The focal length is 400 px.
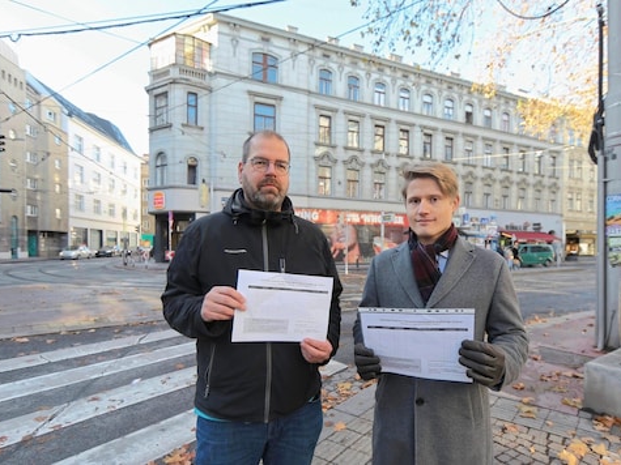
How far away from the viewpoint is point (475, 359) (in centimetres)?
159

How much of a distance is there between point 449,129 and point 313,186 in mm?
14320

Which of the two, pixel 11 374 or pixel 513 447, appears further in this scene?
pixel 11 374

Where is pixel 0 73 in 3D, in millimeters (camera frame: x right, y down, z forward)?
(-29085, -14989, 40117)

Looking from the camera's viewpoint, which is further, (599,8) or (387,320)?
(599,8)

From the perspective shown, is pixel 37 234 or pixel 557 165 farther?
pixel 37 234

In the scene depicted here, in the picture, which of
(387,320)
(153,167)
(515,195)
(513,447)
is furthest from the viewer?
(515,195)

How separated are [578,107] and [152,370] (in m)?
12.8

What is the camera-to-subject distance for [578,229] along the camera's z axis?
41.8 metres

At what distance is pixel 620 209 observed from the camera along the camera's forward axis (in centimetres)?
527

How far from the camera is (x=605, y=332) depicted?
5398 mm

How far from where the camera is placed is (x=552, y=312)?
9804 millimetres

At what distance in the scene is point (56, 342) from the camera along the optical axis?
697 centimetres

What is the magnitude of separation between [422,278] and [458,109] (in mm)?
37461

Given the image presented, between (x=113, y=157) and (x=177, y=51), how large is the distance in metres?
42.4

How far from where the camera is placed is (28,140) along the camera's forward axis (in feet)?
152

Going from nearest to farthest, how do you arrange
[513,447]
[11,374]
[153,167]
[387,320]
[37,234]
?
[387,320]
[513,447]
[11,374]
[153,167]
[37,234]

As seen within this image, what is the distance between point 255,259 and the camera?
1.94m

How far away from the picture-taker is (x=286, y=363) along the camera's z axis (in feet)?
6.29

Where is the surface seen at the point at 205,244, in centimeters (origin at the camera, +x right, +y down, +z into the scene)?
(-49, 6, 195)

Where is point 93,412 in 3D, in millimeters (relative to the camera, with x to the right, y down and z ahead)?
(-2182, 1820, 4231)

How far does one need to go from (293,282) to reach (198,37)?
101ft

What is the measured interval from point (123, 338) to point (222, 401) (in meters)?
6.21
